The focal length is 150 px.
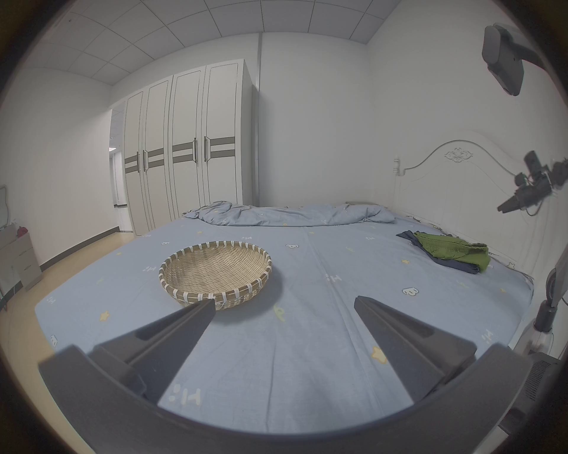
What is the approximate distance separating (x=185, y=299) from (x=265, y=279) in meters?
0.167

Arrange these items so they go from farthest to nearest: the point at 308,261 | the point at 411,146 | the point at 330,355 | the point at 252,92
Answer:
the point at 252,92 > the point at 411,146 > the point at 308,261 > the point at 330,355

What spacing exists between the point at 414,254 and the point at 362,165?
1.620m

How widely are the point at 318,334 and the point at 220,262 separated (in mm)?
355

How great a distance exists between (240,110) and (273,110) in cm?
60.4

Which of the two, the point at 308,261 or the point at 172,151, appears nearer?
the point at 308,261

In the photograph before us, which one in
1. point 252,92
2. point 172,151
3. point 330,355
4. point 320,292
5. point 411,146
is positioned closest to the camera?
point 330,355

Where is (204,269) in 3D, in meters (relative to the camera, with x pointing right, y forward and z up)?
(-0.245, 0.426, -0.131)

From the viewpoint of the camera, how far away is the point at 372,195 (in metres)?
1.847

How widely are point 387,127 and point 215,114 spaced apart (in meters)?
1.805

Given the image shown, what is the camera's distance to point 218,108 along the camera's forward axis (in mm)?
1132

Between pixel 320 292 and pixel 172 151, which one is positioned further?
pixel 172 151

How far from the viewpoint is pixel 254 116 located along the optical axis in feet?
5.163

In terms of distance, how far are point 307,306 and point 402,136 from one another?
1.717 m

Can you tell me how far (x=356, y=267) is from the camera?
0.471 metres

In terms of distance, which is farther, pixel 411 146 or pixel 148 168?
pixel 148 168

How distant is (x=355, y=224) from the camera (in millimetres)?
939

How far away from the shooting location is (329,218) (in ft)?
3.062

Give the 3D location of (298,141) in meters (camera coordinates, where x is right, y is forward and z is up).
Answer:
(0.166, 1.691, 1.031)

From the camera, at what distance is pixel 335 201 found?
1913 millimetres

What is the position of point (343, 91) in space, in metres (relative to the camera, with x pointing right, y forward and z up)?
(0.748, 1.459, 1.708)

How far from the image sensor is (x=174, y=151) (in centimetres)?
123.0

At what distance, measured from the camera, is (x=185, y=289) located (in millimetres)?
326
